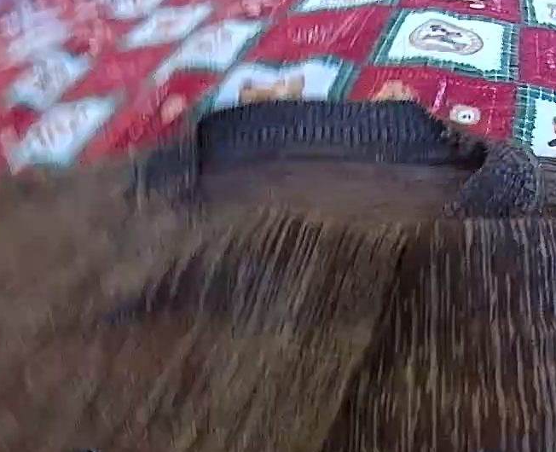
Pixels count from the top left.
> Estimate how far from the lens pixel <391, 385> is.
152 mm
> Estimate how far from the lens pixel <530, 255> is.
171 mm
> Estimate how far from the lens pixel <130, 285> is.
205 mm
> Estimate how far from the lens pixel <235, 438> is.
150 mm
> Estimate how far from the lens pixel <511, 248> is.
173 mm
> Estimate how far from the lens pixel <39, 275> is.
229 mm
